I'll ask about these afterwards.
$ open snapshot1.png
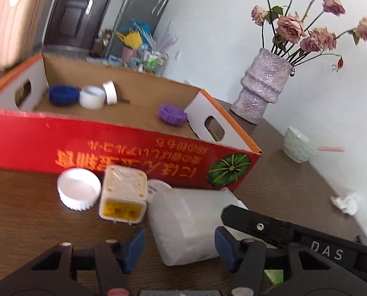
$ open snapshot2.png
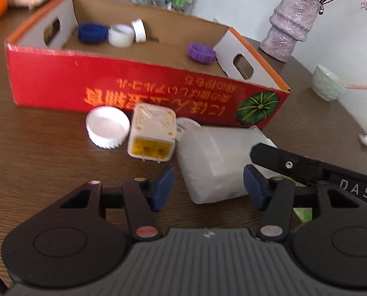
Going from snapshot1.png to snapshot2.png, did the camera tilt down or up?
down
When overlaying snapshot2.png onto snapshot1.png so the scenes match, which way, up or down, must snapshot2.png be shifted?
down
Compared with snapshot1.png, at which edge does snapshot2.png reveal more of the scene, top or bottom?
bottom
